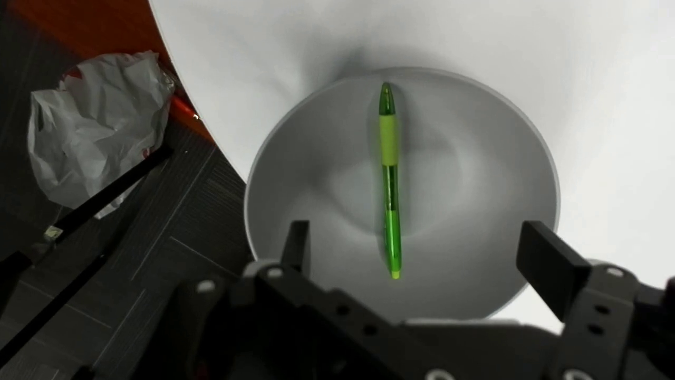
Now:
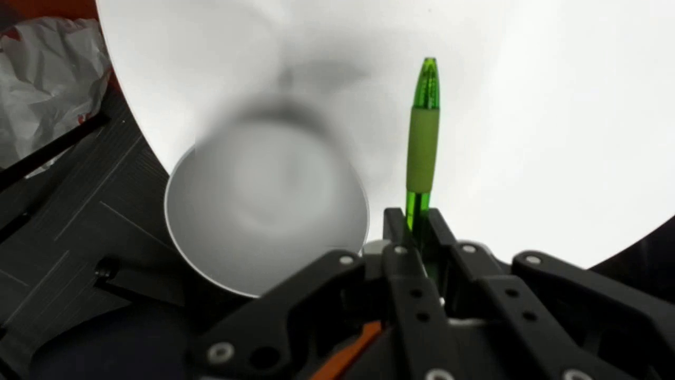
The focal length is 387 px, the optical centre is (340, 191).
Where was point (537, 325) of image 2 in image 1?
on the gripper
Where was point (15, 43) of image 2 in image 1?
[77, 80]
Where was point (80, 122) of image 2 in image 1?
[145, 156]
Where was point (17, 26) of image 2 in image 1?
[78, 65]
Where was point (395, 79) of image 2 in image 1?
out of view
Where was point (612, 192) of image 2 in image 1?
out of view
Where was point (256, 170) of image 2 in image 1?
[363, 158]
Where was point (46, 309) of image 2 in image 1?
[128, 350]
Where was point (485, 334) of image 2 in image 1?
on the gripper
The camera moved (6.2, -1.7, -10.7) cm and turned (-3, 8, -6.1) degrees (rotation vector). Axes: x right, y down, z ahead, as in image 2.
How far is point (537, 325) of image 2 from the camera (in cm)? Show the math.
In image 1: it moves with the camera, so can't triangulate
Depth ≈ 8.5 cm
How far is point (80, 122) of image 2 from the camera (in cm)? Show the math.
In image 1: (145, 156)
Lens distortion: small
Corrected for the turn = (145, 156) rotated by (3, -8, 6.1) degrees = (76, 106)
Shift in y = 106 - 122 = -16 px
Pixels from centre = 106 - 191 = -85 px
Depth = (focal length * move down - pixels from centre * move ahead) / shift = (387 * (-1.7) - (-85) * (-10.7)) / (-16) = (-657.9 - 909.5) / (-16) = -1567.4 / (-16) = 98.0 cm
